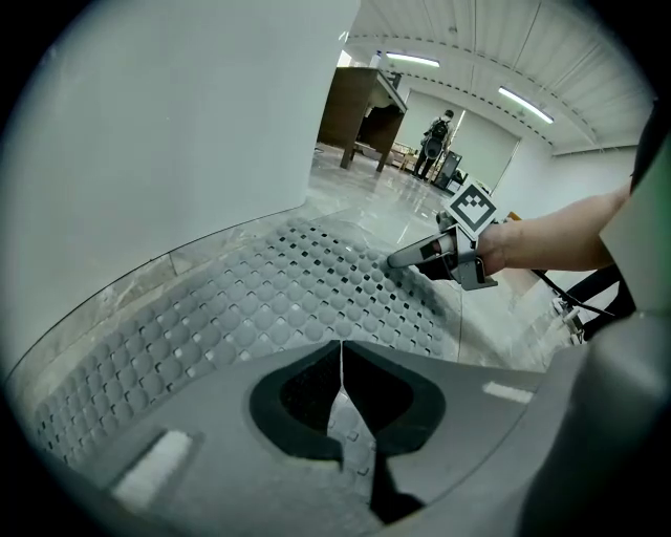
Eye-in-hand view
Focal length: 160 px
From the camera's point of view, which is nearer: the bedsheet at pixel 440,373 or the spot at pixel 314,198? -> no bedsheet visible
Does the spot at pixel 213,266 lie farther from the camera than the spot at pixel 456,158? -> no
